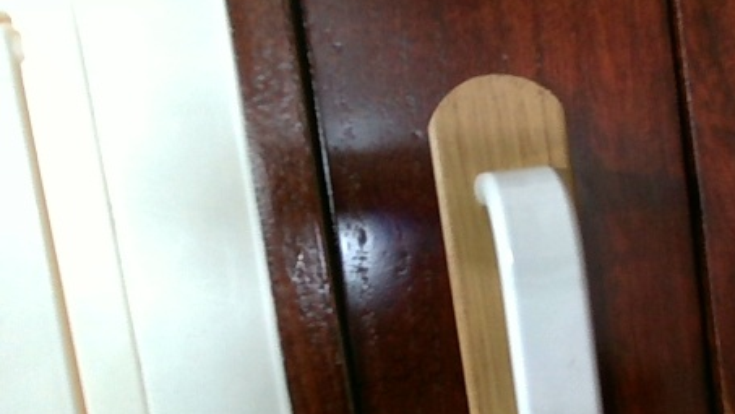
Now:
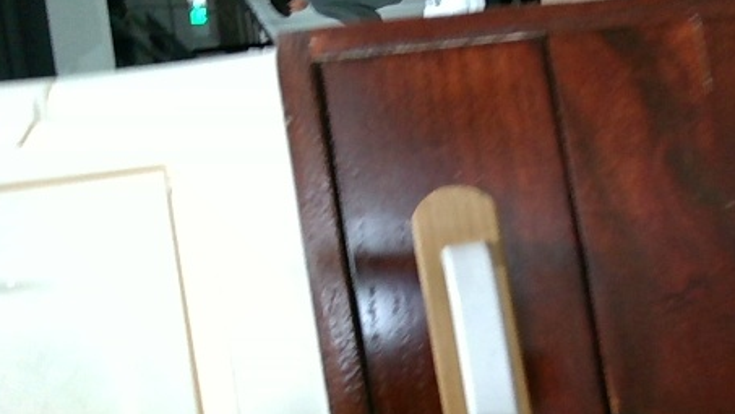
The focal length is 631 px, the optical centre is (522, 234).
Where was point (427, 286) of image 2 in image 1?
[452, 237]
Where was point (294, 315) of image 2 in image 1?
[236, 276]
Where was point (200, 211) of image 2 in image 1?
[74, 99]
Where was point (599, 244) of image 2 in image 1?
[720, 179]
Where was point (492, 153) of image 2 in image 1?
[561, 24]
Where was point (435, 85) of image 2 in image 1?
out of view
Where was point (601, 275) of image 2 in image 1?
[720, 227]
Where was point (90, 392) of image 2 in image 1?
out of view
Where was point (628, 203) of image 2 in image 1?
out of view
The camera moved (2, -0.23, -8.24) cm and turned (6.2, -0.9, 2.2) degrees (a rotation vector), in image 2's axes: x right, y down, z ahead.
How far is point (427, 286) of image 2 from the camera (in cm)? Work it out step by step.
Match in image 1: (452, 237)
Lens distortion: small
Corrected for the turn = (452, 237) rotated by (-6.2, 0.9, -2.2) degrees = (463, 308)
Shift in x = 463 - 427 = 36 px
Pixels from centre = 463 - 522 = -59 px
Depth = (focal length * move right - pixels from centre * move ahead) / shift = (631 * 2 - (-59) * (-8.24)) / 36 = (1262 - 486.16) / 36 = 775.84 / 36 = 21.6 cm
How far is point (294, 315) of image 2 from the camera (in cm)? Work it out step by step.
Match in image 1: (236, 276)
Lens distortion: small
Corrected for the turn = (236, 276) rotated by (-6.2, 0.9, -2.2) degrees = (247, 356)
Shift in x = 247 - 294 = -47 px
Pixels from centre = 247 - 522 = -275 px
Depth = (focal length * move right - pixels from centre * move ahead) / shift = (631 * 2 - (-275) * (-8.24)) / (-47) = (1262 - 2266) / (-47) = -1004 / (-47) = 21.4 cm
